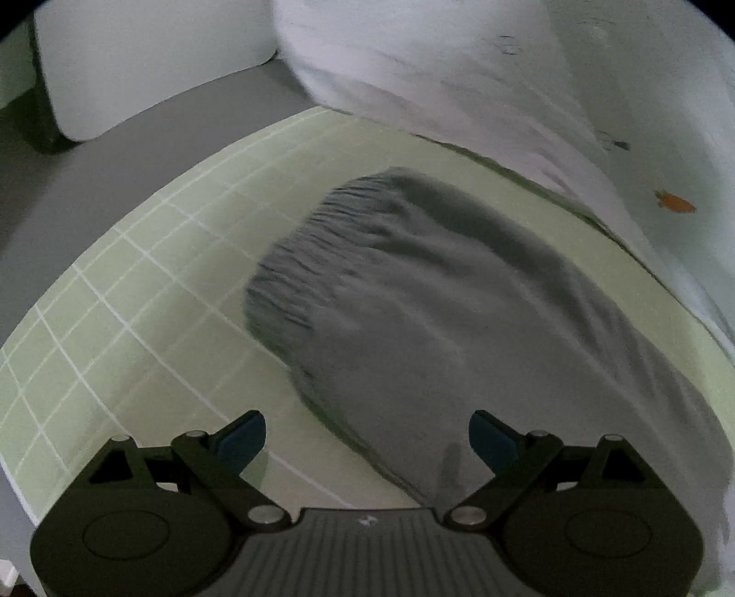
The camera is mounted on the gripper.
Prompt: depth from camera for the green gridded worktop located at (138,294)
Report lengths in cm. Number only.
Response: 19.9

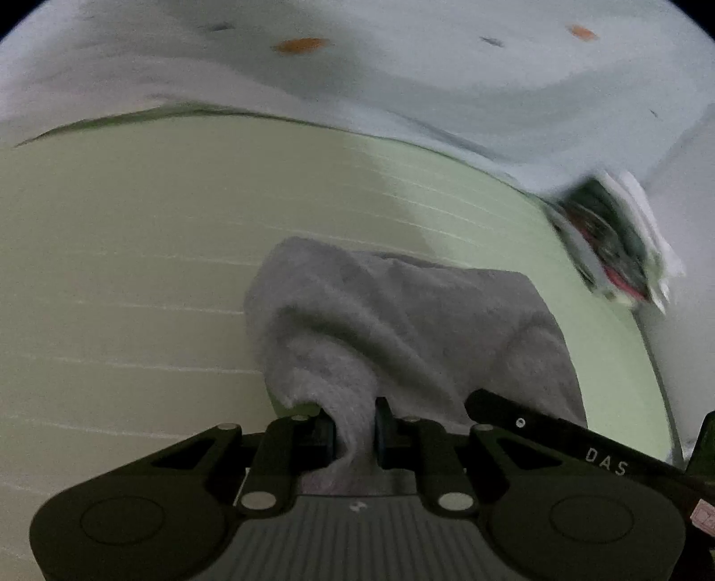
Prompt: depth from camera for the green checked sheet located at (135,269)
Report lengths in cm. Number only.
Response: 21.2

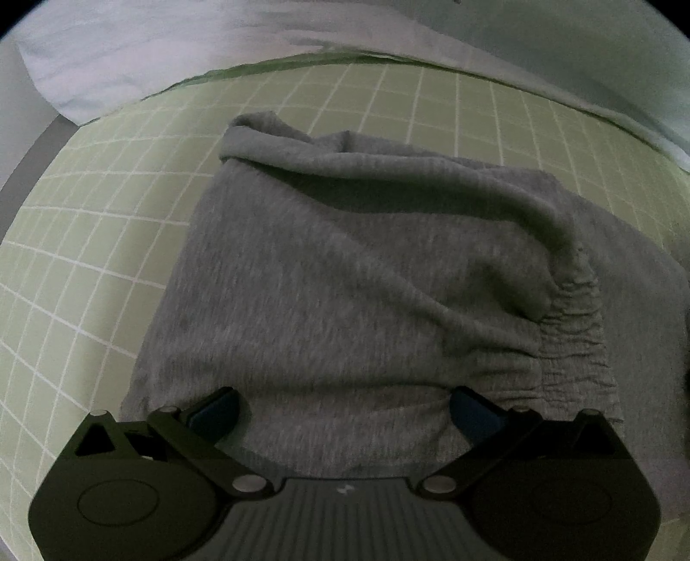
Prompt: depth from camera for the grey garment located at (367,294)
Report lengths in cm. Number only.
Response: 13.0

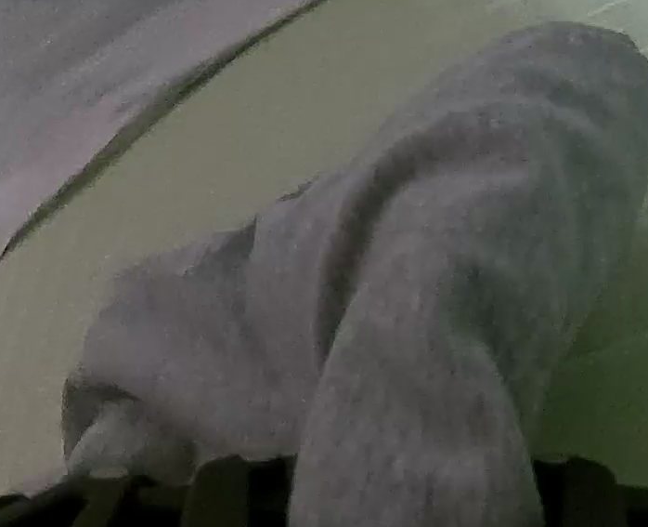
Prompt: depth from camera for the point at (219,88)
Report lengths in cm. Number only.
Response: 48.9

